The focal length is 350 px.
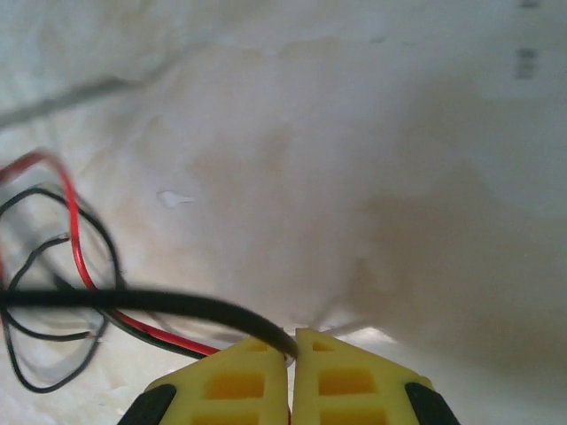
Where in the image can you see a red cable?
[74, 239]

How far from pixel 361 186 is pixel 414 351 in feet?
0.16

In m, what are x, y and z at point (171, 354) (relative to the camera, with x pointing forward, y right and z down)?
(0.149, -0.048, 0.060)

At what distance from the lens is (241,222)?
11.8 centimetres

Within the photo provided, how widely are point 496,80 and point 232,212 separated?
8.3 cm

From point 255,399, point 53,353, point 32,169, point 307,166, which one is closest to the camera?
point 255,399

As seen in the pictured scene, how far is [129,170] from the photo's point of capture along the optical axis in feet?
0.46

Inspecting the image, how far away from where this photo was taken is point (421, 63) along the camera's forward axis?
0.08 meters

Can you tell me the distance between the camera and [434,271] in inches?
3.58

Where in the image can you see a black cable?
(133, 301)

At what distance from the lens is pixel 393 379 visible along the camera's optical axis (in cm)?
6.5

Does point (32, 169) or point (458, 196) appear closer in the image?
point (458, 196)

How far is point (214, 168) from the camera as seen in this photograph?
0.12 meters

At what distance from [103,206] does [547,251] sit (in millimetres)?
158

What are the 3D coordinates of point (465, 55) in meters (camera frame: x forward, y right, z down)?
(0.079, 0.042, -0.037)

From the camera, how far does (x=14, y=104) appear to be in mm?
172

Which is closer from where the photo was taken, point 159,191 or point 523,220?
point 523,220

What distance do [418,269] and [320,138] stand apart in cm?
4.5

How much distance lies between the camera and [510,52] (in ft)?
0.25
